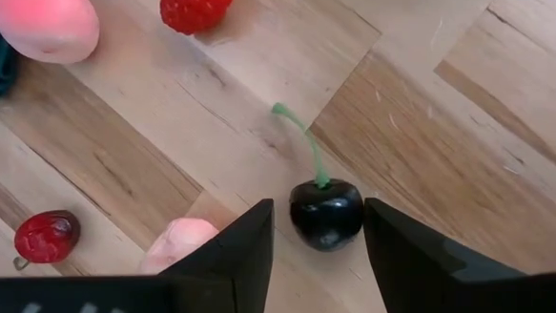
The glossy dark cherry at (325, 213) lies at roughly 10.4 centimetres from the camera.
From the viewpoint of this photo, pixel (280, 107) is 11.7 centimetres away.
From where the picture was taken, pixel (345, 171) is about 11.4 centimetres away.
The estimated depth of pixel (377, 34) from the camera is 10.4 centimetres.
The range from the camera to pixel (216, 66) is 12.1 centimetres.
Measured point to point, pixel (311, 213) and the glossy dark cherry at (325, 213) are 0.5 centimetres apart.
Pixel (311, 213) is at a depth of 10.6 centimetres.
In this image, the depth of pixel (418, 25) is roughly 10.0 centimetres.
